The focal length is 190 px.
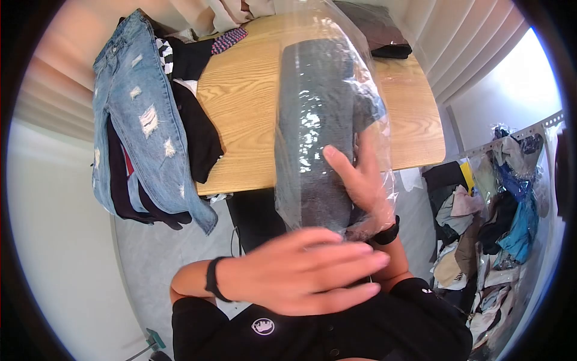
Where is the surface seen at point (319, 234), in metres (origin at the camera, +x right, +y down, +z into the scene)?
(0.025, 0.055, 0.159)

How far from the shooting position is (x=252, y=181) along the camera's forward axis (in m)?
0.398

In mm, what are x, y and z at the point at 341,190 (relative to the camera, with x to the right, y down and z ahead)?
(68, 22, 244)

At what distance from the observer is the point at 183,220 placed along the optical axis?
0.516 metres

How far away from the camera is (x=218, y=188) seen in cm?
40.3

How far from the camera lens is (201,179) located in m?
0.395

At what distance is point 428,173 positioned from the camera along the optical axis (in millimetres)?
927

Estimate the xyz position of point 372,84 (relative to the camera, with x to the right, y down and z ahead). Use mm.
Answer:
(92, -101, 177)

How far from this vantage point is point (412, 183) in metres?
1.047

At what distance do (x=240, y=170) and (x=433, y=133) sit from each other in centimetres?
49.1

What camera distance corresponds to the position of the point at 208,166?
39.4 centimetres

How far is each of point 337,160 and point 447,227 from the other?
113.9 centimetres

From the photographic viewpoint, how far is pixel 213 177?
0.408 m

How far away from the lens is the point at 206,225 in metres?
0.509

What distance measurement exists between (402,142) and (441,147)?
0.131 meters
